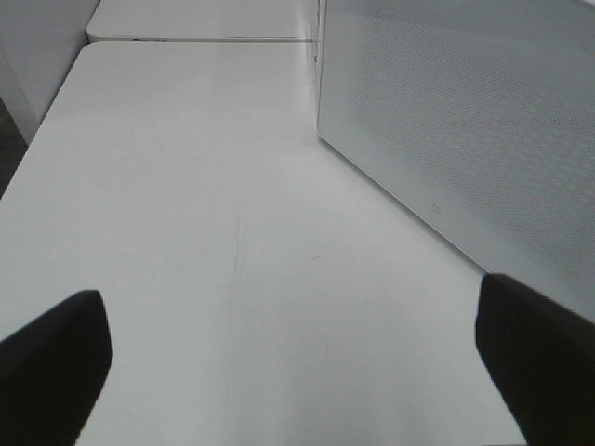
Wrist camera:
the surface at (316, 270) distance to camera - 43.0 cm.
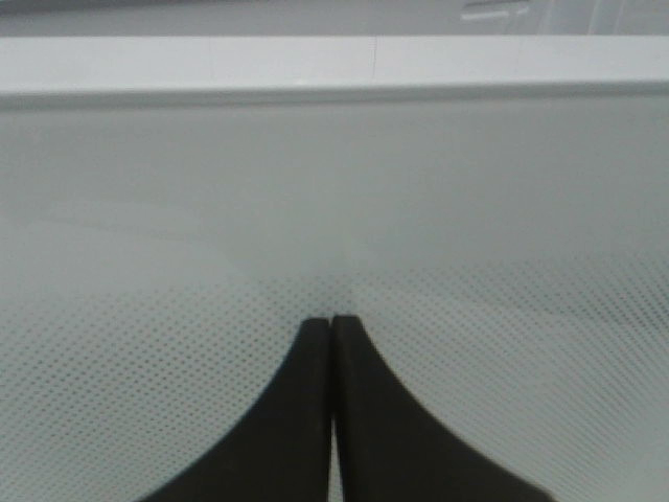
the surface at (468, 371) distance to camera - 13.4 cm.
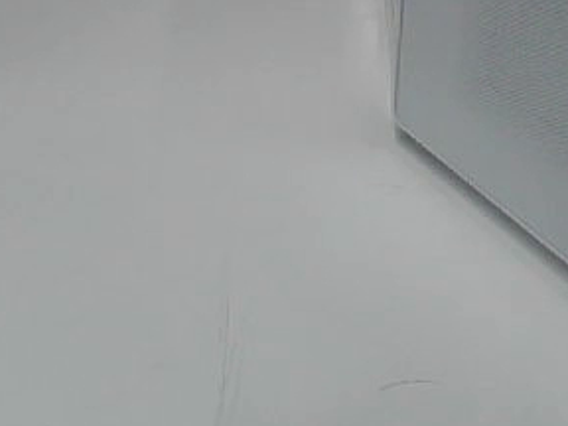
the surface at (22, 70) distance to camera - 61.9 cm.
